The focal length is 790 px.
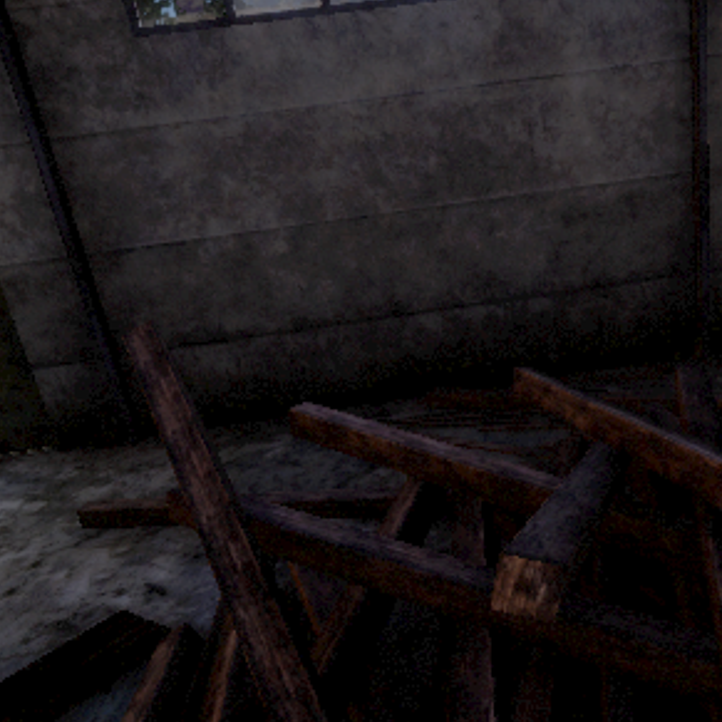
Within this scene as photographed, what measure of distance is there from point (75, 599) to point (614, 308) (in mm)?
7536

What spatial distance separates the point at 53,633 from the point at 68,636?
170 mm

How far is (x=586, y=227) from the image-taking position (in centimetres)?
1059

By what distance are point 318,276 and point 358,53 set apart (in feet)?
8.90

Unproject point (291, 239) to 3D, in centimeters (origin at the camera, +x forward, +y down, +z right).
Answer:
(1085, -149, -80)

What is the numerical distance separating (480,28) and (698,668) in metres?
8.62

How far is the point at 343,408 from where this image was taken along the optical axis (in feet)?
37.5

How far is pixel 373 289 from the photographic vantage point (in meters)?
11.0

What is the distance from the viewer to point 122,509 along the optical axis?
8723mm

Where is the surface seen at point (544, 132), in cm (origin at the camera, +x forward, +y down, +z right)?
(1033, -285, 240)

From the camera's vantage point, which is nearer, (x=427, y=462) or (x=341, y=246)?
(x=427, y=462)

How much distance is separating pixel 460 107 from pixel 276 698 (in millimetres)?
8252

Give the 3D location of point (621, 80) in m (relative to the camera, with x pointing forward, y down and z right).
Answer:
(10.11, -3.47, 3.33)

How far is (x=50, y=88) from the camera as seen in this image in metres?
10.6

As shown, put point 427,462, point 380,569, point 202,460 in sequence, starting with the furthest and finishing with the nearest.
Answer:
point 427,462
point 202,460
point 380,569

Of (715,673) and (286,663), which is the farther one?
(286,663)

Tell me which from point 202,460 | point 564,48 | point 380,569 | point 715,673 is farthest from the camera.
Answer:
point 564,48

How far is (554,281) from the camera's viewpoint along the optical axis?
35.4ft

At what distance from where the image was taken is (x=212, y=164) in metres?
10.7

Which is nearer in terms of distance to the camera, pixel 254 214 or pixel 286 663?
pixel 286 663

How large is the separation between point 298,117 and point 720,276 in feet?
19.5

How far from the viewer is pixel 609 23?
32.7 ft

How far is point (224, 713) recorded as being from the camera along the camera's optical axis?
4.73 m
